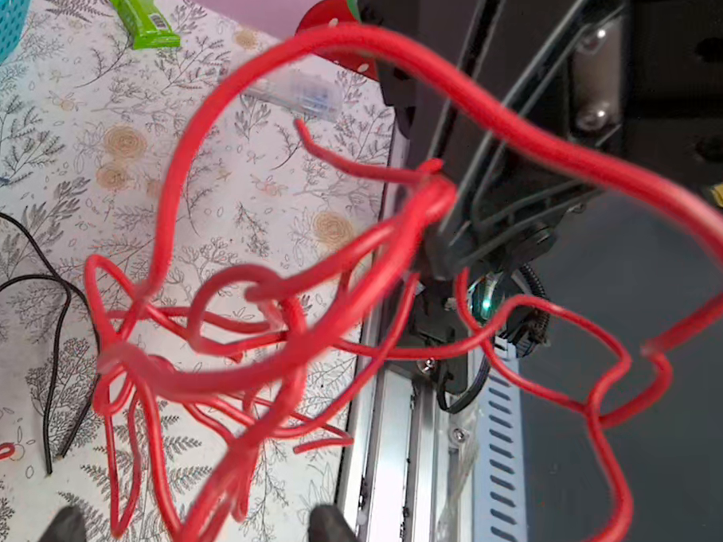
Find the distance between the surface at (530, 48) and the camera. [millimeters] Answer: 129
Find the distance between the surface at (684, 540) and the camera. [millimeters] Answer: 476
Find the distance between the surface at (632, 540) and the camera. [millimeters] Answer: 455
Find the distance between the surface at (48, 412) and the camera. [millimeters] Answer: 295
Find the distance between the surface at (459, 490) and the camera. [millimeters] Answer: 406
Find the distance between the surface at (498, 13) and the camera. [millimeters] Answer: 134
